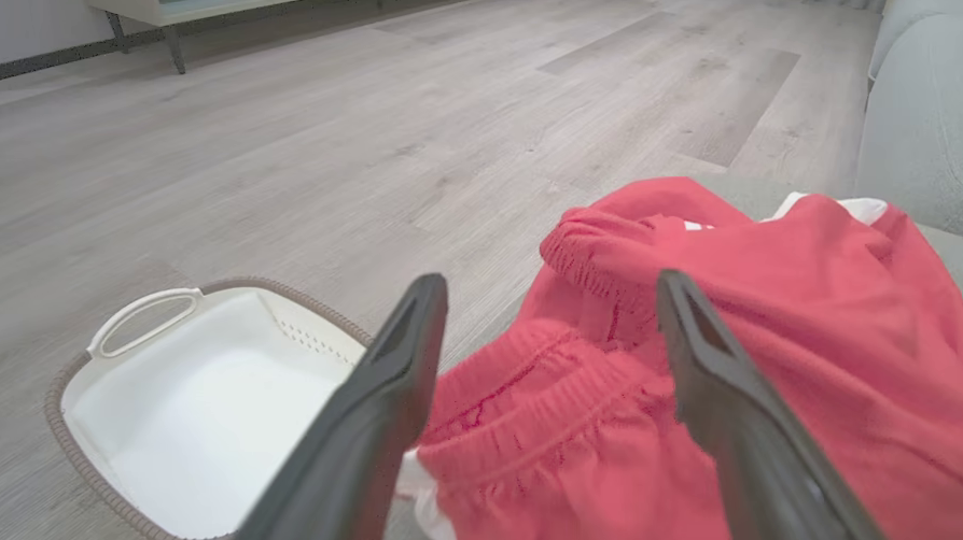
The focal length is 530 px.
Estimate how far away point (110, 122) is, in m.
1.236
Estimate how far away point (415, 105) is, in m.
1.435
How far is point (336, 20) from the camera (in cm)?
205.8
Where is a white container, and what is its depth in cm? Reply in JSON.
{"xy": [182, 409], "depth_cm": 52.5}
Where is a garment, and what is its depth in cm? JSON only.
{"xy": [564, 463], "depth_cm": 15.4}
